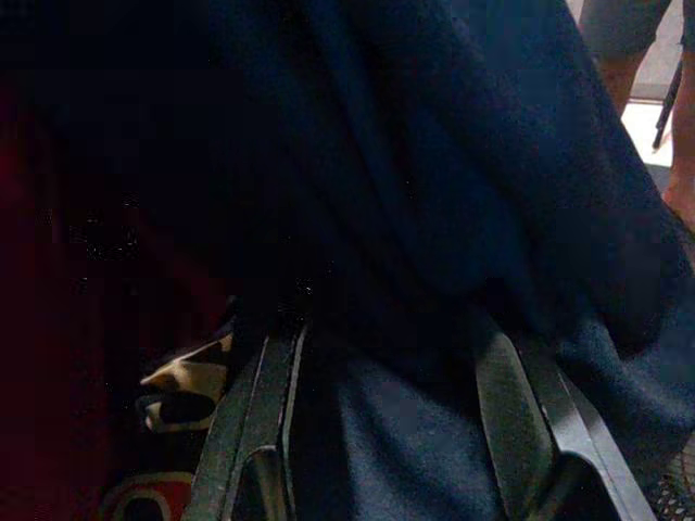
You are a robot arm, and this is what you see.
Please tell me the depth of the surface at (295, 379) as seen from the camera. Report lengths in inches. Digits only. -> 3.1
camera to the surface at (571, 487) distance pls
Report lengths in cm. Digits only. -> 6.7
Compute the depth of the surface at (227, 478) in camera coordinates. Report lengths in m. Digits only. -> 0.063
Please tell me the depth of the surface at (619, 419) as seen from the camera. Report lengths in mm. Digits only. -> 94
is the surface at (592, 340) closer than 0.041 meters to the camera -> Nope.
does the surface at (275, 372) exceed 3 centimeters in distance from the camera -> Yep.
